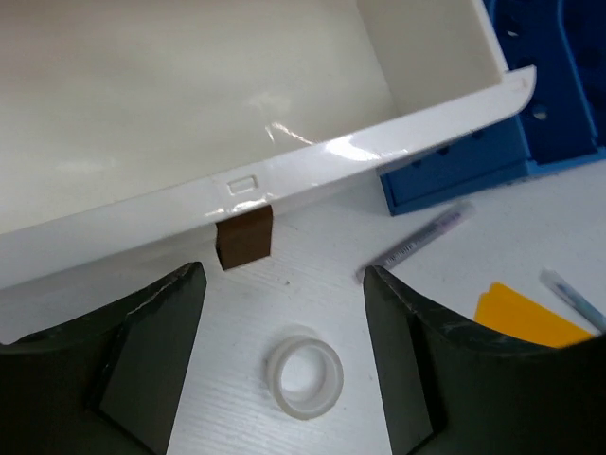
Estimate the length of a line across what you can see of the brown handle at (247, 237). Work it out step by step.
True size ≈ 2.1 cm
Edge pixels: (216, 247), (272, 229)
Size in pixels = √((272 − 216)² + (247 − 229)²) = 59 px
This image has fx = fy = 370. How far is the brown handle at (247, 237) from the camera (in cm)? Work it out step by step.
Depth = focal length × true size ÷ size in pixels = 370 × 2.1 ÷ 59 = 13.2 cm
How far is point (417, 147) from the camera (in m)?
0.134
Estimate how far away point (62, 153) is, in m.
0.166
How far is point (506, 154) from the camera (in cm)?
19.0
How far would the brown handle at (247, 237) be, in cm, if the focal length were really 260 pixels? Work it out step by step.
Depth = focal length × true size ÷ size in pixels = 260 × 2.1 ÷ 59 = 9.3 cm
